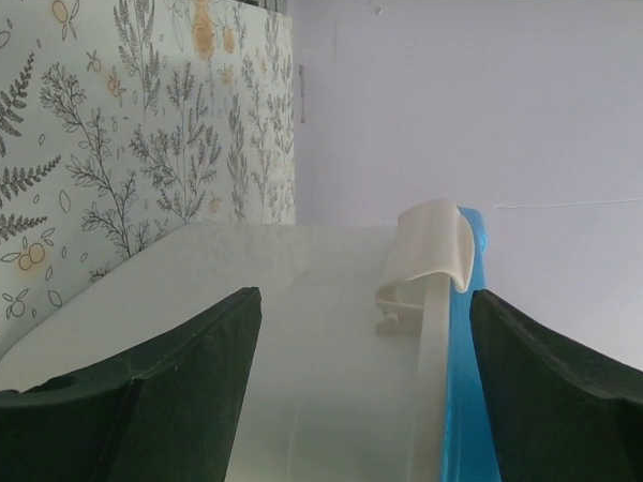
Input: What's the difference between how far the surface at (131, 154) is and how far the surface at (152, 398) is from the camera?
Output: 18.8 cm
Input: The surface at (28, 289) farther than the surface at (129, 354) by?
Output: 11.7 cm
Input: farther from camera: the surface at (80, 326) or the surface at (417, 85)?
Output: the surface at (417, 85)
Input: Tell me the distance from the viewpoint to the surface at (202, 178).
Output: 34.3 cm
Input: What's the as-the-crow-flies distance from the surface at (131, 154) to the surface at (129, 354)?
Output: 19.8 cm
